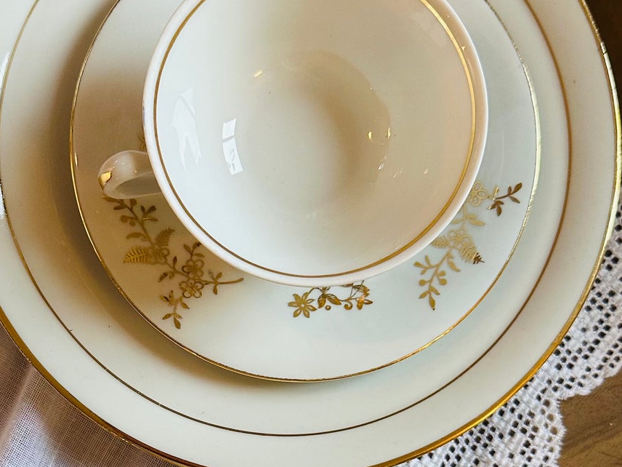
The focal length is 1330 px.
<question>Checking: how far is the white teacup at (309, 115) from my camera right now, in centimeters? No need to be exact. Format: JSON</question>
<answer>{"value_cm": 46}</answer>
